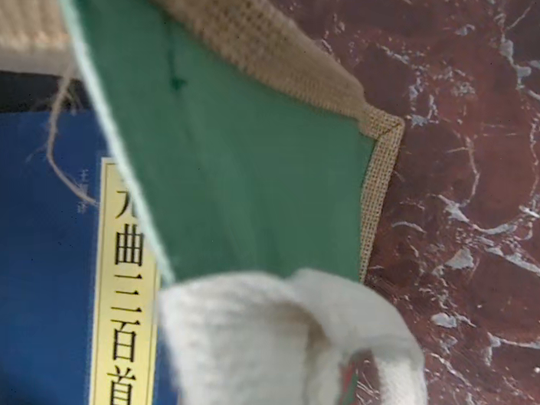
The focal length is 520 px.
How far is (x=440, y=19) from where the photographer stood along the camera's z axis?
29.0 cm

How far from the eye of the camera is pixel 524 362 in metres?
0.260

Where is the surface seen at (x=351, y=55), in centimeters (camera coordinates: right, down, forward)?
(4.7, -7.6, 30.2)

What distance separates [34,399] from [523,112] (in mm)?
265

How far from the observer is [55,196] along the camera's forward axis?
8.22 inches

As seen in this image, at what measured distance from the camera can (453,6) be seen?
0.945ft

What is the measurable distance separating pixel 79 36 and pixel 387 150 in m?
0.243

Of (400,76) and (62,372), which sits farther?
(400,76)

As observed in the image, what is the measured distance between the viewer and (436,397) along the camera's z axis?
0.271 m

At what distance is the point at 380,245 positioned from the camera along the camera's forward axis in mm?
288

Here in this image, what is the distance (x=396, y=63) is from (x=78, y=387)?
0.222 m

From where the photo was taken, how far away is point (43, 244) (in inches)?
8.23

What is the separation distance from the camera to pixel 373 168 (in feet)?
0.952

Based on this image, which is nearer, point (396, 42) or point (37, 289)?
point (37, 289)

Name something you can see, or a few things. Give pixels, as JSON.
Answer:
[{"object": "side panel", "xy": [220, 168]}]

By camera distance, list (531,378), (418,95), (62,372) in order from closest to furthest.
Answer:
(62,372) < (531,378) < (418,95)

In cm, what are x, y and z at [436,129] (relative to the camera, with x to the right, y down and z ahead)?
(9.2, -3.6, 28.5)

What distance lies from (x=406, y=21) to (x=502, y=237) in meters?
0.123
